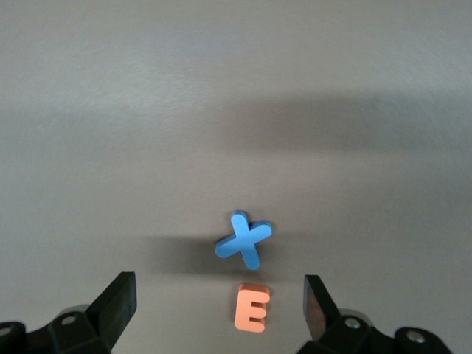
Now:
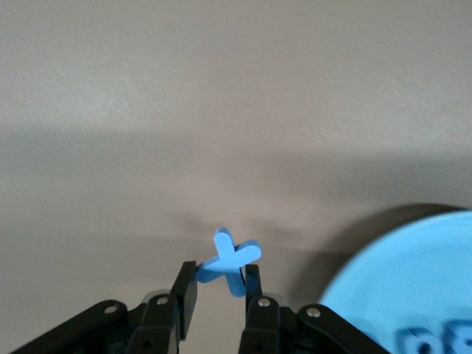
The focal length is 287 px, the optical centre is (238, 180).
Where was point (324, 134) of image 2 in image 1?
out of view
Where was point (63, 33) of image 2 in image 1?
[375, 81]
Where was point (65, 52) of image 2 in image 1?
[374, 103]
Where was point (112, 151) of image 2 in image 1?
[418, 208]
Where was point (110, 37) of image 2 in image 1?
[432, 81]
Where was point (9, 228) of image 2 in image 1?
[291, 293]
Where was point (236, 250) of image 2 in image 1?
moved
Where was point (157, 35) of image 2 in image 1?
out of view
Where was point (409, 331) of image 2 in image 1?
out of view
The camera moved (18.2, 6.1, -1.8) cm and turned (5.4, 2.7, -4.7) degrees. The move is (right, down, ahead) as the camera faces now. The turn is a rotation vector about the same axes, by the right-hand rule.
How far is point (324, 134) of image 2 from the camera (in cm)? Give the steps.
Match in image 1: out of view, so can't triangulate
Estimated depth ≈ 18.5 cm
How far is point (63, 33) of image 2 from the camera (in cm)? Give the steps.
Match in image 1: (375, 81)
Lens distortion: small
With the camera's turn undone = (375, 81) rotated by (-5.4, -2.7, 4.7) degrees = (362, 122)
Parallax in x = 362 - 63 = 299 px
Pixels from centre = 362 - 238 = 124 px
Depth = (focal length * move right - pixels from centre * move ahead) / parallax = (287 * 18.2 - 124 * (-1.8)) / 299 = (5223.4 - (-223.2)) / 299 = 5446.6 / 299 = 18.2 cm
